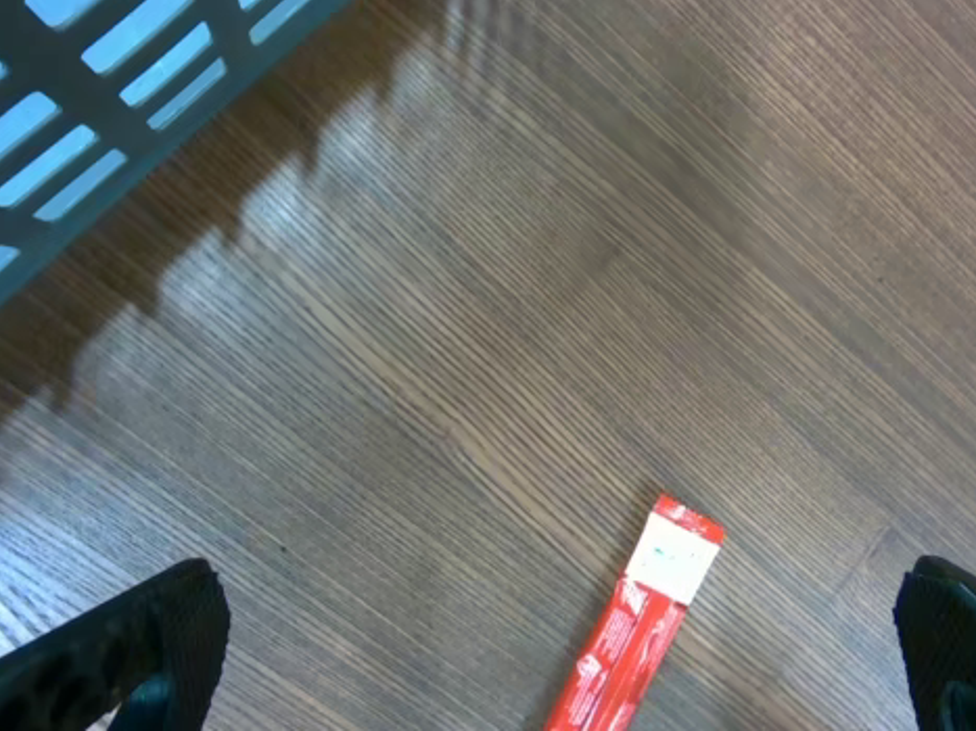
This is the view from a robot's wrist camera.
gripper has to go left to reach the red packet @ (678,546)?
no
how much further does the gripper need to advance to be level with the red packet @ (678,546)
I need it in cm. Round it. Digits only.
13
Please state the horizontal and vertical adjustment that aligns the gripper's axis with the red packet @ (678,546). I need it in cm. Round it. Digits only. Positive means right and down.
4, 10
